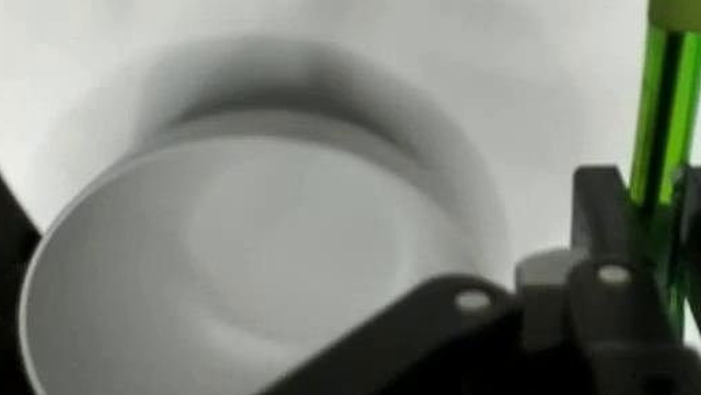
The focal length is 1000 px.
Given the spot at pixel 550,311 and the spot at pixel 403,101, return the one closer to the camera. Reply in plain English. The spot at pixel 550,311 is the nearer one.
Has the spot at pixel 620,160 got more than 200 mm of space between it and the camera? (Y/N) Y
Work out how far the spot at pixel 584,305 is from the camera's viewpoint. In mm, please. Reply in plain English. Depth: 120 mm.
